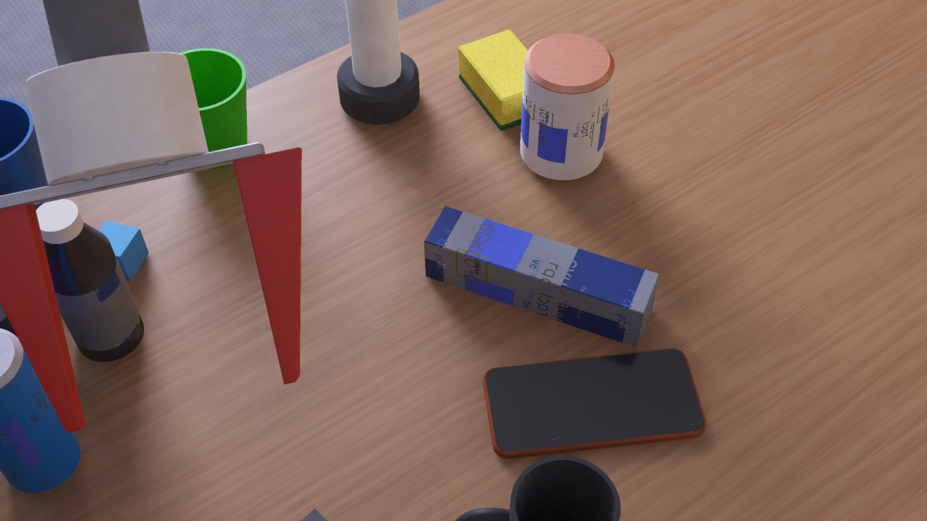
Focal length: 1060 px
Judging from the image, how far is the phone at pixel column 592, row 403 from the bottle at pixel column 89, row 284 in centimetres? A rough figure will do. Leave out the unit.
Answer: 37
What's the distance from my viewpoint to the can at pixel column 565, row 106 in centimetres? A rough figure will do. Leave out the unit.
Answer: 86
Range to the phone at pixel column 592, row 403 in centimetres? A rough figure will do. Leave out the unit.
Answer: 78
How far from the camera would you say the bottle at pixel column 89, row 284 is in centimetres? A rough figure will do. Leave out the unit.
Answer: 75
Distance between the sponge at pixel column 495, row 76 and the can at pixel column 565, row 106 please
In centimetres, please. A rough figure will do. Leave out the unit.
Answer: 12
